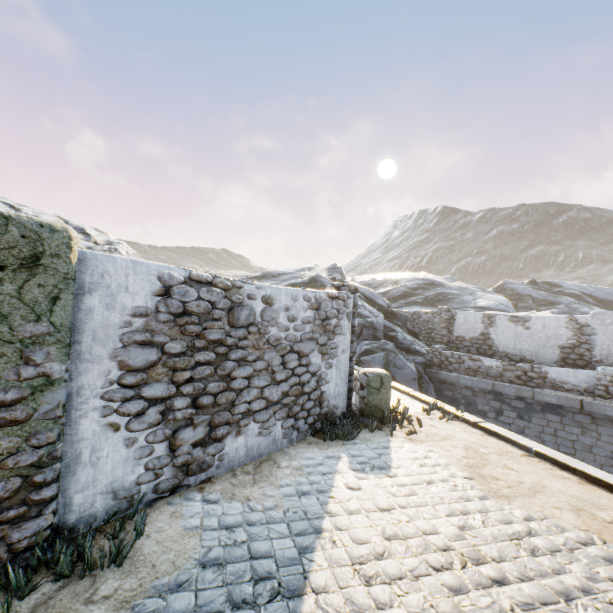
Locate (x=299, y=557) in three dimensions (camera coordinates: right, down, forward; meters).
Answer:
(-0.07, 2.57, 3.29)

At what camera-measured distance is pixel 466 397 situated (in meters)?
14.7

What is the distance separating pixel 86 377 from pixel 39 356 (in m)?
0.54

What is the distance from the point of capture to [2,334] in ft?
8.99

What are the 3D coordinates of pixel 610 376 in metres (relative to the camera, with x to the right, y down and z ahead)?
(10.53, 2.44, 11.30)

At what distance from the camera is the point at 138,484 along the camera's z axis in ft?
12.6

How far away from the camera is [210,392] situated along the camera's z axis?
4.59m

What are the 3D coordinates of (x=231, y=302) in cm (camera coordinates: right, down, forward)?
(-114, -5, 483)

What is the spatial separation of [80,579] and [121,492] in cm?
91

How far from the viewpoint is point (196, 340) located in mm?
4391

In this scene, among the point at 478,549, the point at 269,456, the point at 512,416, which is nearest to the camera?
the point at 478,549

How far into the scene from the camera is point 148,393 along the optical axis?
3895mm

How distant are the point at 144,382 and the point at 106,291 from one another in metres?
1.17

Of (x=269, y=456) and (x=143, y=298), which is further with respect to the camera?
(x=269, y=456)

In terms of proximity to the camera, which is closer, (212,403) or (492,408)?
(212,403)

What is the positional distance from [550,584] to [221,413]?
4127 millimetres

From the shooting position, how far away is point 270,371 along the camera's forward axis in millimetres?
5520

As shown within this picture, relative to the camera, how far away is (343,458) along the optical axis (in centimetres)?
559

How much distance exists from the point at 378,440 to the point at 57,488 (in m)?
5.25

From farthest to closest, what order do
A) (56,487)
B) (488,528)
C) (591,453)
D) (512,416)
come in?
(512,416) → (591,453) → (488,528) → (56,487)

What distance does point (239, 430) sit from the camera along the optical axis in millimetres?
5022

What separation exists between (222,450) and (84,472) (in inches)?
71.9

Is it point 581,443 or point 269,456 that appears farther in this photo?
point 581,443
